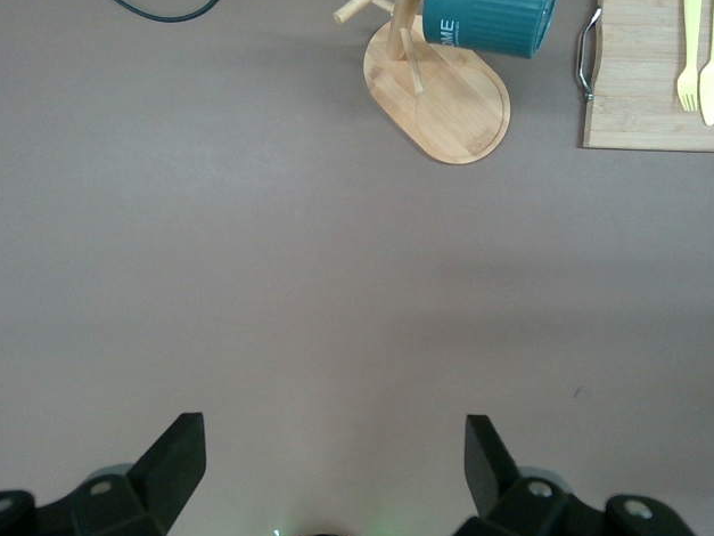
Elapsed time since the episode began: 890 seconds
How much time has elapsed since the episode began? 890 seconds
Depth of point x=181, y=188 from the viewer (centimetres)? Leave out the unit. 62.1
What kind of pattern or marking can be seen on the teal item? It has ridges along its side and white lettering.
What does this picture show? Two black gripper fingers reach over a plain grey surface, with a teal cup on a wooden stand and a wooden board holding yellow utensils near the top edge.
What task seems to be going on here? A robot seems to be handling or arranging kitchenware, though its grippers aren't holding anything in view.
